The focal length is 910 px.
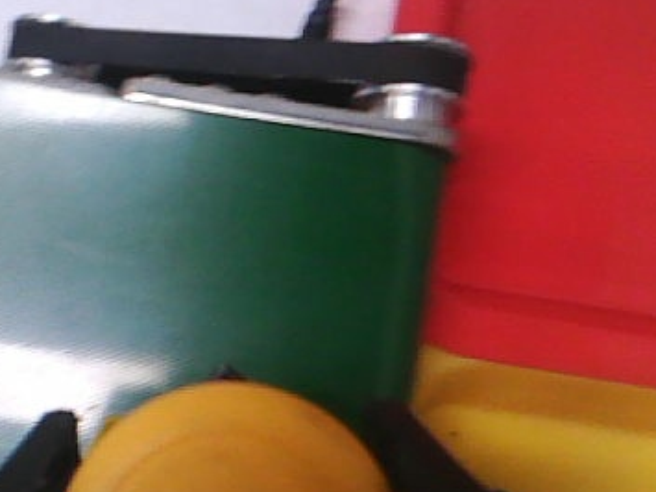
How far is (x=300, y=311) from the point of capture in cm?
20.5

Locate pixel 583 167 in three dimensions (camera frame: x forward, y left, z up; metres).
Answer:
(0.300, -0.080, 0.025)

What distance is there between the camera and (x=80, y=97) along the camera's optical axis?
20.5cm

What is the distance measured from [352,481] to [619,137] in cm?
23.7

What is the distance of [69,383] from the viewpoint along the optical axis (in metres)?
0.194

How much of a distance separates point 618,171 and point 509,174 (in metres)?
0.035

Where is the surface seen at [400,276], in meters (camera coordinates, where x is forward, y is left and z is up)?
(0.210, -0.016, -0.007)

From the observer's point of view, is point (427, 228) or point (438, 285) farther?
point (438, 285)

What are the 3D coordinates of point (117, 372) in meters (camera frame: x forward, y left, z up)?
(0.196, 0.046, -0.028)

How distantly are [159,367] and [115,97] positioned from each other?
6.3 centimetres

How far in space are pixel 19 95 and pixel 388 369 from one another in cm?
10.5

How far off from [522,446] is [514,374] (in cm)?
3.3

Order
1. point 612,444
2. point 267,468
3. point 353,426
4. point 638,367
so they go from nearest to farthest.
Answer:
point 267,468 < point 353,426 < point 638,367 < point 612,444

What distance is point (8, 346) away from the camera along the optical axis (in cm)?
19.3

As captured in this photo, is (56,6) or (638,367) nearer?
(638,367)

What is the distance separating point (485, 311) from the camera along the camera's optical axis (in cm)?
25.4

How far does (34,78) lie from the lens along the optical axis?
0.206 meters

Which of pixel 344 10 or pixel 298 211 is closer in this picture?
pixel 298 211

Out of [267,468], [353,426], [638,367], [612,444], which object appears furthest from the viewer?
[612,444]

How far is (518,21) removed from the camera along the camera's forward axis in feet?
1.006

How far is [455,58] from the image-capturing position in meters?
0.224

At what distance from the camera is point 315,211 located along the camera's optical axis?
20.9 centimetres

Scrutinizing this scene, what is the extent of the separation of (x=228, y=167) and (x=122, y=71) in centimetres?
4.8
